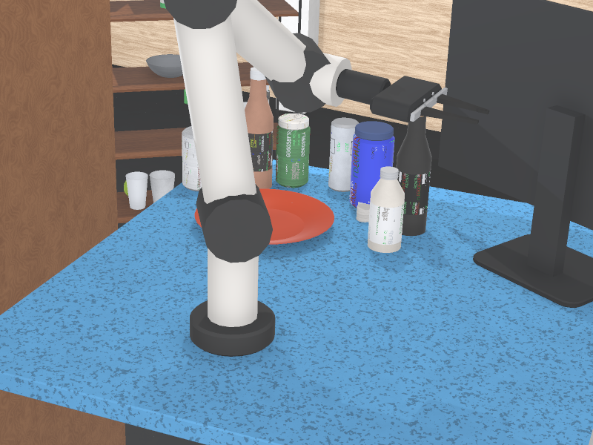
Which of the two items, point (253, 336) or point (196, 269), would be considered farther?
point (196, 269)

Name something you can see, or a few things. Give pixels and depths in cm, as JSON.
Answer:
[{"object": "cylinder", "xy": [363, 213], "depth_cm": 198.5}]

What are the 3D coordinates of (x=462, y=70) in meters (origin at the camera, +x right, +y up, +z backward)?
(0.281, 0.256, -1.877)

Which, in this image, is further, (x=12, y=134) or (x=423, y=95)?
(x=12, y=134)

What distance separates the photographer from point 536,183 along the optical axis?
180.7 cm

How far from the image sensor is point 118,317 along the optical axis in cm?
164.3

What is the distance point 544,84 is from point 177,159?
300.2cm

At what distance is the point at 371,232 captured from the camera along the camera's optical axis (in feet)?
6.153

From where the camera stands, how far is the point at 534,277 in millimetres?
1788

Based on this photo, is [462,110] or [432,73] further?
[432,73]

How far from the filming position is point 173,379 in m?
1.490

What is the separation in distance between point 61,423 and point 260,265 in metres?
0.831

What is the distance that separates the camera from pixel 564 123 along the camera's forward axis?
1.700m

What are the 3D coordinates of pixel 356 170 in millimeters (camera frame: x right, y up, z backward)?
(108, 94, -2016)

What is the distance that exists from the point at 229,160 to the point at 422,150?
532mm

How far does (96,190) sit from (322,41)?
2.971m

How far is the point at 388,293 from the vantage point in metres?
1.741

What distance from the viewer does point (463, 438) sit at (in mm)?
1386
